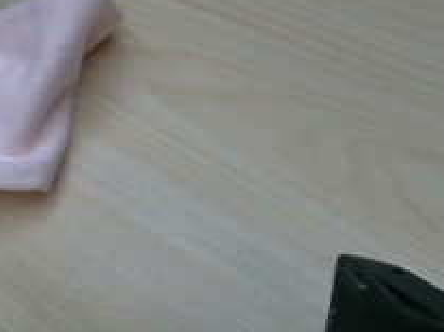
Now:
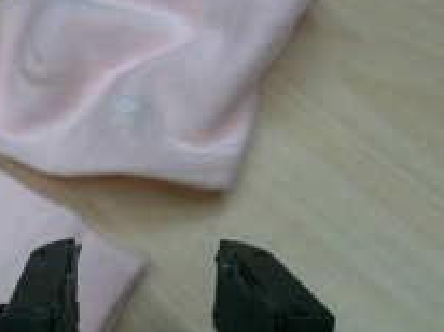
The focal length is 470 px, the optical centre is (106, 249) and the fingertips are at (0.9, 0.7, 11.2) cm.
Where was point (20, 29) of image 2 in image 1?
out of view
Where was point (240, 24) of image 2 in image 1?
[35, 51]
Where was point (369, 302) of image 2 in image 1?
[176, 266]
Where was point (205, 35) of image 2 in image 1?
[14, 65]
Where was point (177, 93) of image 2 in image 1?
out of view
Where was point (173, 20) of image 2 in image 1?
out of view
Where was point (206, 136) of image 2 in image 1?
[23, 147]
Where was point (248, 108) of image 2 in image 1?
[61, 120]
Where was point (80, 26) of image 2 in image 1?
out of view
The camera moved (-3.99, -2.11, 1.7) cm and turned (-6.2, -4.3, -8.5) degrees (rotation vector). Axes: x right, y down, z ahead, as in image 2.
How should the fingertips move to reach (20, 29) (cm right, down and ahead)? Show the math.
Match in image 1: out of view, so can't triangulate
Depth ≈ 15.7 cm
Right of the camera = (x - centre x) × depth / focal length = (20 - 106) × 15.7 / 470 = -2.9 cm
Down from the camera = (y - centre y) × depth / focal length = (29 - 249) × 15.7 / 470 = -7.3 cm
From the fingertips = (right, down, depth) - fingertips = (-2.9, -7.3, 15.7) - (0.9, 0.7, 11.2) = (-3.8, -8.0, 4.5) cm
Is that point where the fingertips would close? no
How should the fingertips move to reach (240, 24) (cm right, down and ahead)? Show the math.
Match in image 1: (35, 51)
Lens distortion: small
Corrected for the turn = (35, 51) rotated by (6.2, 4.3, 8.5) degrees = (103, -17)
Shift in x = 103 - 240 = -137 px
Pixels from centre = 103 - 106 = -3 px
Depth = (focal length × move right - pixels from centre × move ahead) / shift = (470 × (-3.99) - (-3) × 1.7) / (-137) = (-1875.3 - (-5.1)) / (-137) = -1870.2 / (-137) = 13.7 cm
Right of the camera = (x - centre x) × depth / focal length = (240 - 106) × 13.7 / 470 = 3.9 cm
Down from the camera = (y - centre y) × depth / focal length = (24 - 249) × 13.7 / 470 = -6.6 cm
From the fingertips = (right, down, depth) - fingertips = (3.9, -6.6, 13.7) - (0.9, 0.7, 11.2) = (3.0, -7.3, 2.5) cm
Is that point where the fingertips would close? no
